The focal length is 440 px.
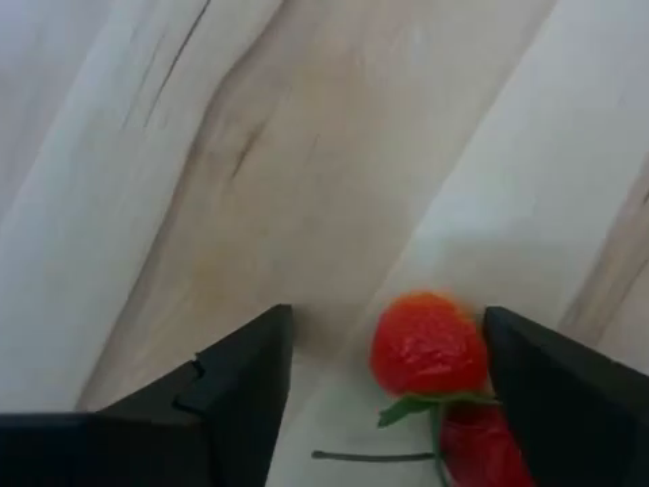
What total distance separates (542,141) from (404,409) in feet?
0.23

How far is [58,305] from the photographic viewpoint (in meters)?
0.12

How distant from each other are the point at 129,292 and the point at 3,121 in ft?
0.17

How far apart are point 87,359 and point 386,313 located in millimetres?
79

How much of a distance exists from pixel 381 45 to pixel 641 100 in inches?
2.50

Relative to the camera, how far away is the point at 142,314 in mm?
114

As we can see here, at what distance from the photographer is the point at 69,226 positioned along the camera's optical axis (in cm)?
11.2

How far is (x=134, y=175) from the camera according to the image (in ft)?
0.36

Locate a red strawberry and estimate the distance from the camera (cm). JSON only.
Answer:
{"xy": [427, 344], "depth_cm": 9.2}

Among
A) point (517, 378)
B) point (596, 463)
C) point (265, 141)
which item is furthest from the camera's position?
point (265, 141)

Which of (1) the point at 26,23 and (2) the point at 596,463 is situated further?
(1) the point at 26,23

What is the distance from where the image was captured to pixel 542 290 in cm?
10.7

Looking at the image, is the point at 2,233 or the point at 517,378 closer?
the point at 517,378

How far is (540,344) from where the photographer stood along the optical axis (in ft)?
0.26

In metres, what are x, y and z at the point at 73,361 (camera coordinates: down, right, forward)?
(0.031, -0.065, 0.117)

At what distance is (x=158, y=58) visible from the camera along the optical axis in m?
0.11

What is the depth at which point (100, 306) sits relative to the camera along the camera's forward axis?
11.4 centimetres

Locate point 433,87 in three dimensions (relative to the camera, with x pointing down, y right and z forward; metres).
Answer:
(-0.037, 0.026, 0.103)
